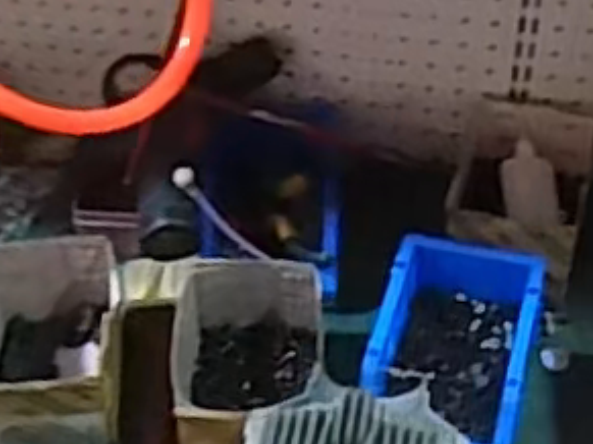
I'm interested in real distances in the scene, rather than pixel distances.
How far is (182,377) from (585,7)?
16.99 inches

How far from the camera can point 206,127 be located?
103.0 cm

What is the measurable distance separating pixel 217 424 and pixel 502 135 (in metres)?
0.371

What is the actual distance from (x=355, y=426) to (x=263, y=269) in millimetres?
250

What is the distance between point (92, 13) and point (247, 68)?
0.501 ft

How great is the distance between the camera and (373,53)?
3.293ft

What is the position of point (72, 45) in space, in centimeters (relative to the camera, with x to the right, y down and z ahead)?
(-20.8, -16.3, 107.9)

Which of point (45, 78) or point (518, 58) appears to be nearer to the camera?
point (518, 58)

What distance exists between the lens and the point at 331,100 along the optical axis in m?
1.045

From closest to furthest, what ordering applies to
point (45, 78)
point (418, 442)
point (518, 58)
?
point (418, 442), point (518, 58), point (45, 78)

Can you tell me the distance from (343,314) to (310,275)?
2.93 inches

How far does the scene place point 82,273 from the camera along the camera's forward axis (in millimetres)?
930

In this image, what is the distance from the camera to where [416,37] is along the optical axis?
38.67 inches

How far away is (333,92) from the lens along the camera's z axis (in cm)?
103.9

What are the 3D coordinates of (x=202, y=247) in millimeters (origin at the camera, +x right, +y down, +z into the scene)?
(-76, 21, 940)

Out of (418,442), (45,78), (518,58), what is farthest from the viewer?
(45,78)

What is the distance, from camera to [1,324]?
95.3 centimetres

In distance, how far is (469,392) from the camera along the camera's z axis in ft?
2.919

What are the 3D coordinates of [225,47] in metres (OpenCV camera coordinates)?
(-0.063, -0.153, 1.022)

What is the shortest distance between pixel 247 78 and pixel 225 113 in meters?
0.036

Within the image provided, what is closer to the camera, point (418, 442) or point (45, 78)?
point (418, 442)

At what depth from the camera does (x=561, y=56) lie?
96.5 cm
